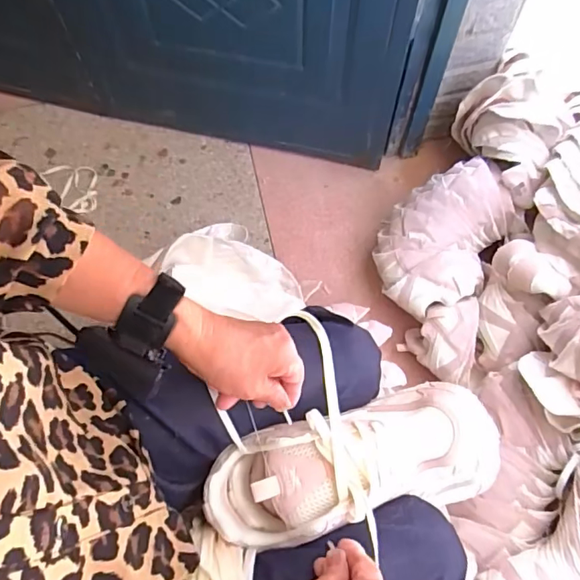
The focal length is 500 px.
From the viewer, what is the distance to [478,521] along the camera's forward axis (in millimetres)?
698

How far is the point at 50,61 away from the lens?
40.74 inches

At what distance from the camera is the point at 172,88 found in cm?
101.0

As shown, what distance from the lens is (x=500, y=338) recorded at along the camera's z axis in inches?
32.23

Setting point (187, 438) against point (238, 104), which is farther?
point (238, 104)

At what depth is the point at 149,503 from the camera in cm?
35.5

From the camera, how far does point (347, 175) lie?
1.101m

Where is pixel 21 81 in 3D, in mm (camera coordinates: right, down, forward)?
(-614, -478, 1136)

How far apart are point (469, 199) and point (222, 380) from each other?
706 millimetres

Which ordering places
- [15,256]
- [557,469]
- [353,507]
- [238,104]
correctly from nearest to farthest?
[15,256] < [353,507] < [557,469] < [238,104]

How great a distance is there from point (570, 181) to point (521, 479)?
0.491 m

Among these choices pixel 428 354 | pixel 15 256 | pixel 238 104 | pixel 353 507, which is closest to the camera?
pixel 15 256

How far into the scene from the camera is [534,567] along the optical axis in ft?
2.043

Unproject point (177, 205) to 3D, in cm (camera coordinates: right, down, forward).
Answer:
(-24.1, -18.1, 106.7)

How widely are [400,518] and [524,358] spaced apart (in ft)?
1.473

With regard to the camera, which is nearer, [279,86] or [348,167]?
[279,86]

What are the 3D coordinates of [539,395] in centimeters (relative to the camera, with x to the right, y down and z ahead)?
(35.2, 14.9, 70.0)

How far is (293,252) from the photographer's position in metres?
1.014

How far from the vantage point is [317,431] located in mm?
423

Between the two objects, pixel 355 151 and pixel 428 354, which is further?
pixel 355 151

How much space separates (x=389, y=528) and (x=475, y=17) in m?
0.842

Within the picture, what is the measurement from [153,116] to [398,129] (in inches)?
21.36

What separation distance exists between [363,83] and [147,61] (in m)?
0.414
